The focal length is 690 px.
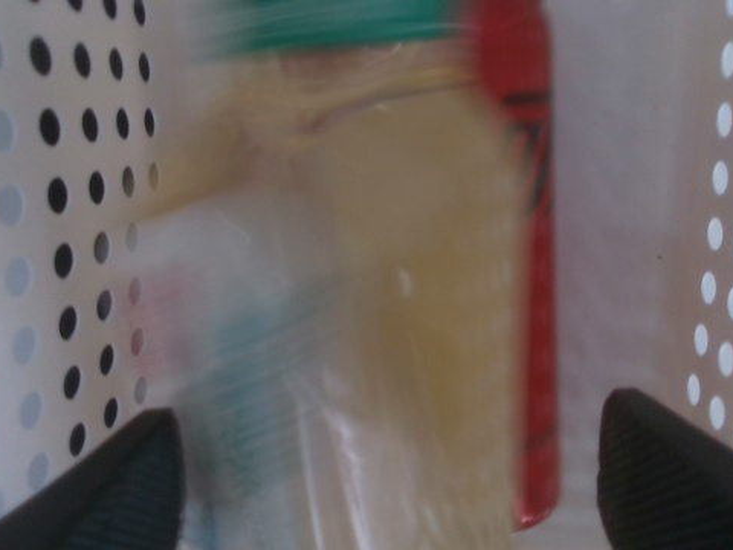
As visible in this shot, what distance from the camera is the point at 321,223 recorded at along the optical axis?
221mm

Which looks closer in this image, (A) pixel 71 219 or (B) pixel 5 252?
(B) pixel 5 252

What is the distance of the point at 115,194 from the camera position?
0.654 feet

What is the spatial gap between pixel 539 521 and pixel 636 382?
6.0cm

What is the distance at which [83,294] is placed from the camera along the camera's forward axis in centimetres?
18.7

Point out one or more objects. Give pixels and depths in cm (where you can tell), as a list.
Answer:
- red can [535, 307]
- yellow-liquid bottle [361, 291]: 21.8 cm

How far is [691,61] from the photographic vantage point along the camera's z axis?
0.684 ft

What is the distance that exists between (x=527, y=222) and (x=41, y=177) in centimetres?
13.8

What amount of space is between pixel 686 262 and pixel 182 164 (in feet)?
0.54

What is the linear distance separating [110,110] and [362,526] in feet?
0.47

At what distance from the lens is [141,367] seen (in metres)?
0.22

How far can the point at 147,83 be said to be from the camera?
0.21m

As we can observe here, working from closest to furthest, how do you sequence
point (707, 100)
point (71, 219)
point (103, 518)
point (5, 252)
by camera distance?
point (103, 518), point (5, 252), point (71, 219), point (707, 100)

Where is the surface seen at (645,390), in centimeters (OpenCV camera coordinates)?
(9.4, 3.9, 23.1)

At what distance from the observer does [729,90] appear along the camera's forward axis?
0.20m

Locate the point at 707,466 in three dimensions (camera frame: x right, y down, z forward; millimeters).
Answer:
(43, 24, 87)

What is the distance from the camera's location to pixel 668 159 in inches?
8.45

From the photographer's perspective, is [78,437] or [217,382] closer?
[78,437]
